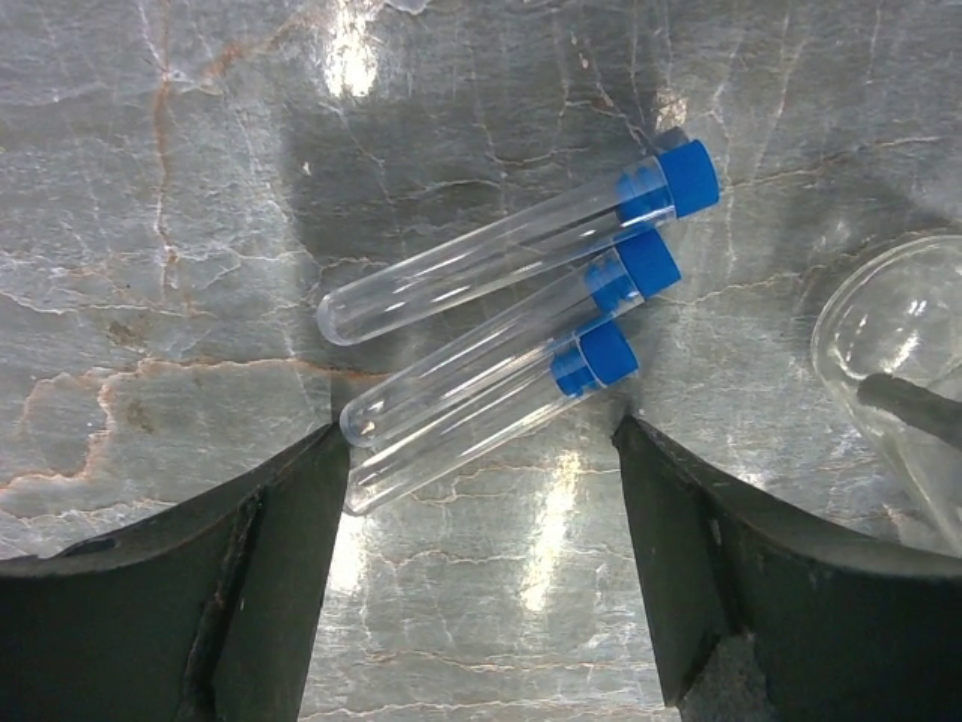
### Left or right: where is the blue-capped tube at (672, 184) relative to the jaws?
right

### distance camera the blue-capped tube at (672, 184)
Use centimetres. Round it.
11 centimetres

